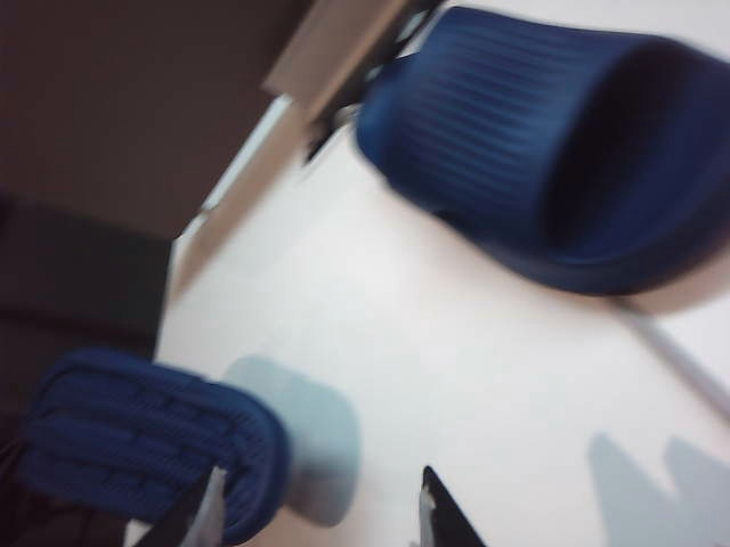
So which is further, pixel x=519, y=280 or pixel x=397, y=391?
pixel x=397, y=391
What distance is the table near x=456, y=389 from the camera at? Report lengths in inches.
11.4in
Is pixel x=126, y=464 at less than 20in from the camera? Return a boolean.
true
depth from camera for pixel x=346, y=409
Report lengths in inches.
14.8in
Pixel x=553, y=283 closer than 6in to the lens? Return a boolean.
false
